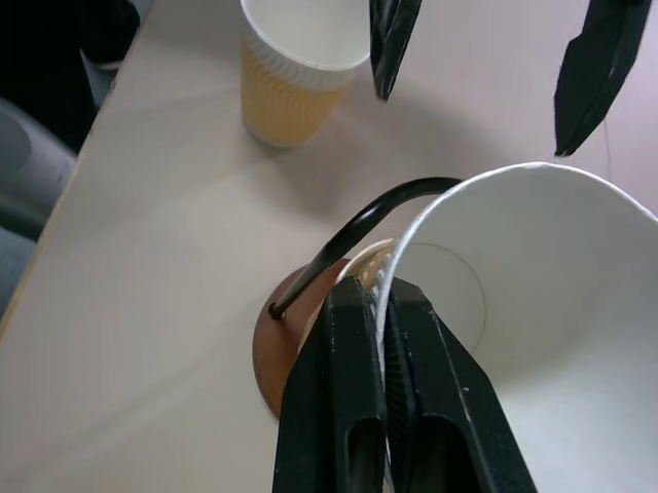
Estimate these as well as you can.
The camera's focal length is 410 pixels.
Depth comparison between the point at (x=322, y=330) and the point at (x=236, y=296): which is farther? The point at (x=236, y=296).
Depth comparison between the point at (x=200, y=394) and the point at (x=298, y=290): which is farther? The point at (x=200, y=394).
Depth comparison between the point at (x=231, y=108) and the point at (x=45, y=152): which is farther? The point at (x=45, y=152).
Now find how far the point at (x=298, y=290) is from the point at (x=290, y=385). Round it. 0.11 meters.
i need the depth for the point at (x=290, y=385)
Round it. 0.07 meters.
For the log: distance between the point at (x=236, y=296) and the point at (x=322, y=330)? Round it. 0.17 meters.
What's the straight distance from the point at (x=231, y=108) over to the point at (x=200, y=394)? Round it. 0.18 meters.
